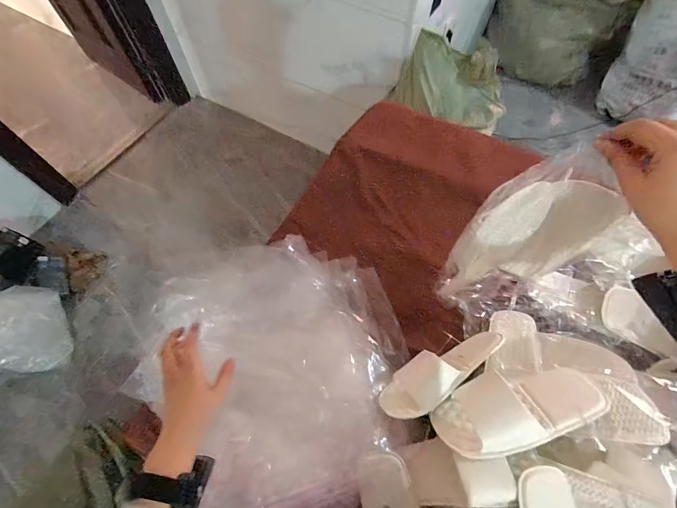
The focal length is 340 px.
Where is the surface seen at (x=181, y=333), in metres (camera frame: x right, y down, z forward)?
(-0.221, 0.112, 0.472)

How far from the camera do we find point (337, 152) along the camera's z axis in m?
0.85

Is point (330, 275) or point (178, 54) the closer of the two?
point (330, 275)

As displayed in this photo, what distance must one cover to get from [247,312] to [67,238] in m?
1.38

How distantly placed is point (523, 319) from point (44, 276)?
174.6cm

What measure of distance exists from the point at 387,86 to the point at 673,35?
155.3 cm

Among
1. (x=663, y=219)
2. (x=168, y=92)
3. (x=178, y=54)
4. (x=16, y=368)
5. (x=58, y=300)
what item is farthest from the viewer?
(x=168, y=92)

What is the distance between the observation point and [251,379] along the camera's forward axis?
55.3 cm

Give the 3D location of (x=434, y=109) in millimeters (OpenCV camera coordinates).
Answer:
(314, -476, 1101)

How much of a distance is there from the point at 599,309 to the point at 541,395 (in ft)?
0.72

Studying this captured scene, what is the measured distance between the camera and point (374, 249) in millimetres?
702

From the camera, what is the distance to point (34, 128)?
1.89 m

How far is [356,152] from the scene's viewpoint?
2.797ft

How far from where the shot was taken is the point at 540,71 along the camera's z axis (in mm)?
2077

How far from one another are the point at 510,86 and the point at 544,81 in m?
0.20

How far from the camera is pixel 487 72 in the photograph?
3.661 feet

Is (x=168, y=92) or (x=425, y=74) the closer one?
(x=425, y=74)

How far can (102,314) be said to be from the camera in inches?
56.07

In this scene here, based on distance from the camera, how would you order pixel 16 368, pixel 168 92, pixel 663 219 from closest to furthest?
pixel 663 219 → pixel 16 368 → pixel 168 92

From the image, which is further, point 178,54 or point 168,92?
point 168,92

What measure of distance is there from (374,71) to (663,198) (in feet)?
3.88

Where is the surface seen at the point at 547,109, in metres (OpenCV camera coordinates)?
(1.346, -0.930, 2.160)

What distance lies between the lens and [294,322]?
0.59 m
